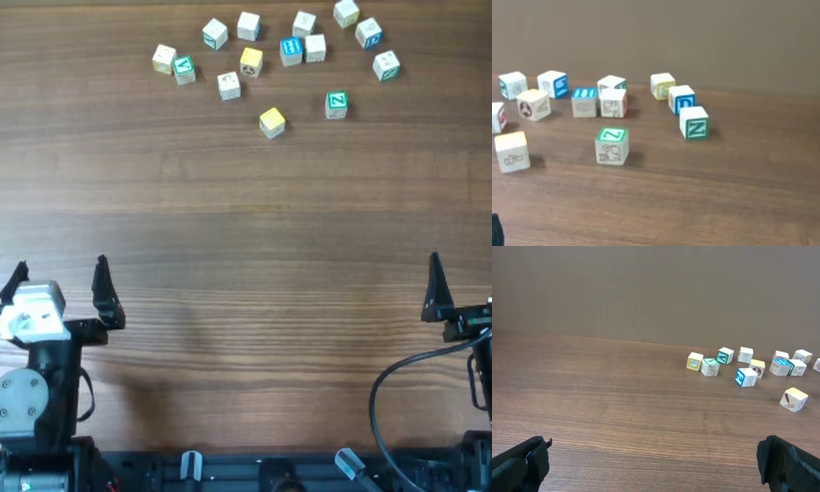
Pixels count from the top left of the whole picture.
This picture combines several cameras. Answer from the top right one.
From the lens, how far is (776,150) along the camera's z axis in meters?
0.480

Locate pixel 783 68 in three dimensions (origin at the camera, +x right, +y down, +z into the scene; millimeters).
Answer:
(198, -84, 603)

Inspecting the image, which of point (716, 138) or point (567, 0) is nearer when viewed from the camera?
point (716, 138)

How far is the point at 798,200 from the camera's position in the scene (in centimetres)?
39.8

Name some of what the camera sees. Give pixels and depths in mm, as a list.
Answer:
- cubes (585, 104): 559 mm

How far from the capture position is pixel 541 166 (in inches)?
18.22

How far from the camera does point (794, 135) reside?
508 millimetres

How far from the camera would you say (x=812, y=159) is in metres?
0.460

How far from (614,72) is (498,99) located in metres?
0.176

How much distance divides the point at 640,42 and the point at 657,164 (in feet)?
0.802

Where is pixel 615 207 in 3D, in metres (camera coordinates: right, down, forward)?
(-0.038, 0.081, 0.401)

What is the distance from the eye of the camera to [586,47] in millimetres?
653

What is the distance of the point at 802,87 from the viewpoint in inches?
24.08

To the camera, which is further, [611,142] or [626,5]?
[626,5]

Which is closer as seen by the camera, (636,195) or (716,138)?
(636,195)

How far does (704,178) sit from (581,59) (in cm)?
33.0

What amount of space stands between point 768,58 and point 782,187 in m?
0.251

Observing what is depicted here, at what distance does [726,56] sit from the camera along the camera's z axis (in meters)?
0.612
